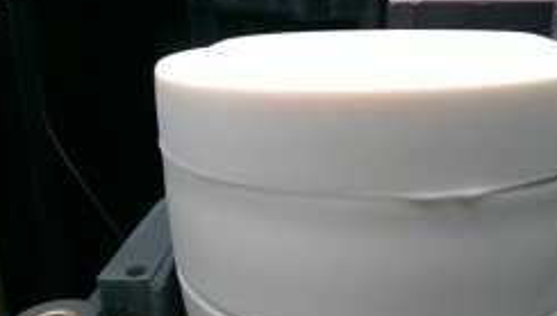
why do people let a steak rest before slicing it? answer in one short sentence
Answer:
resting helps the meat hold on to its juices when you cut it.
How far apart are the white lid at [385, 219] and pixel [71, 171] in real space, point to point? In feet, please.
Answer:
4.9
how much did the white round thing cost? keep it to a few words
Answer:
can't tell from a photo
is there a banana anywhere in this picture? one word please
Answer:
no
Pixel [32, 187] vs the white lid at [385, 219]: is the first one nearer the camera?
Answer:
no
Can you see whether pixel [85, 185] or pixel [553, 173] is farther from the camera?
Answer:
pixel [85, 185]
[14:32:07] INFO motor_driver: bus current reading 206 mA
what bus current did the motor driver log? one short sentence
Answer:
the motor driver logged a bus current of 206 mA.
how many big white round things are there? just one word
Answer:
one
